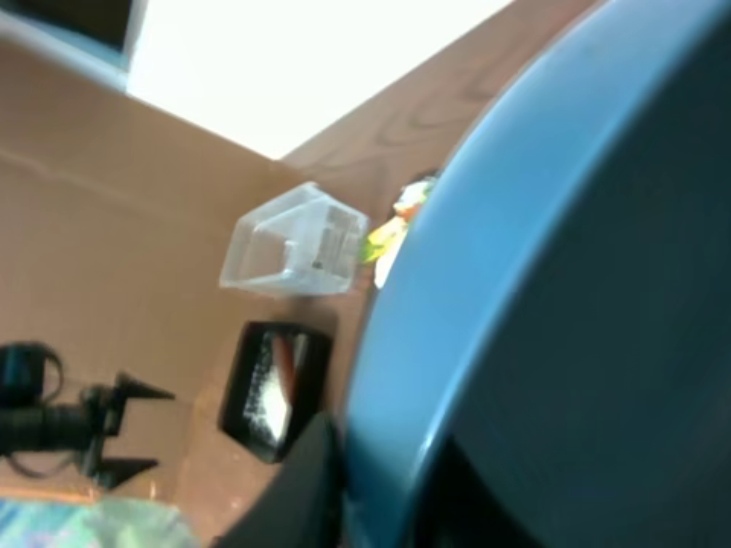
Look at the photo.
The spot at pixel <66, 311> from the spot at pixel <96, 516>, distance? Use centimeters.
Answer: 44.4 cm
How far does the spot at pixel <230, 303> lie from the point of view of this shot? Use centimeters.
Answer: 112.9 cm
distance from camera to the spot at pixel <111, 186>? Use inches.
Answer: 40.3 in
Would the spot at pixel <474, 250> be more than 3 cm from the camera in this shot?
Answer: yes
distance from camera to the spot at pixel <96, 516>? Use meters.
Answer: 1.036 m
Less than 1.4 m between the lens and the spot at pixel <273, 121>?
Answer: yes
